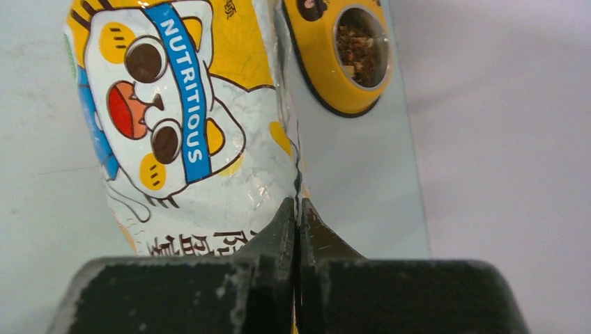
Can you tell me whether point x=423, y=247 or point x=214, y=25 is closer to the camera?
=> point x=214, y=25
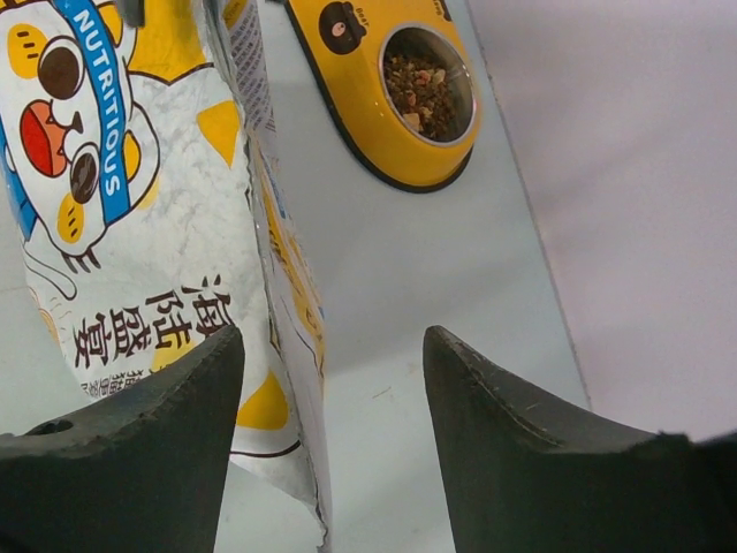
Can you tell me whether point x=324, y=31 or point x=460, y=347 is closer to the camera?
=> point x=460, y=347
